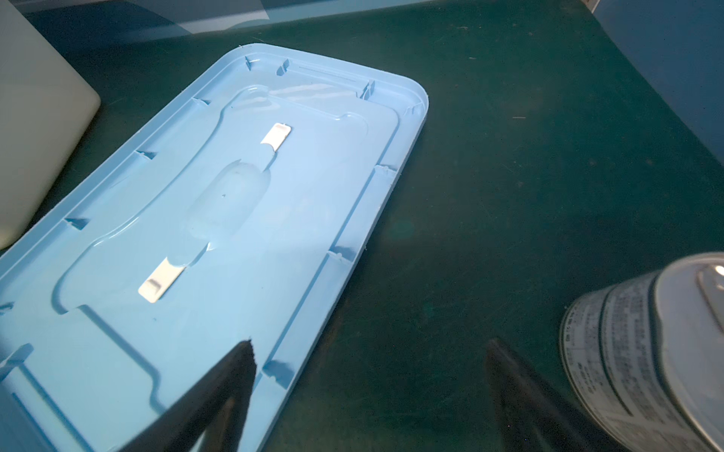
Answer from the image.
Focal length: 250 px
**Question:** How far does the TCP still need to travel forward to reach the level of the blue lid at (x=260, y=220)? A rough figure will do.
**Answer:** It's 11 cm.

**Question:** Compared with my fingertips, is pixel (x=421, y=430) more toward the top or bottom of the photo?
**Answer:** Pixel (x=421, y=430) is closer to the bottom edge than the fingertips.

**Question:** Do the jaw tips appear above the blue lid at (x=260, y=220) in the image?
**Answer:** No.

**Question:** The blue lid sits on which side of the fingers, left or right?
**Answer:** Hmm, left.

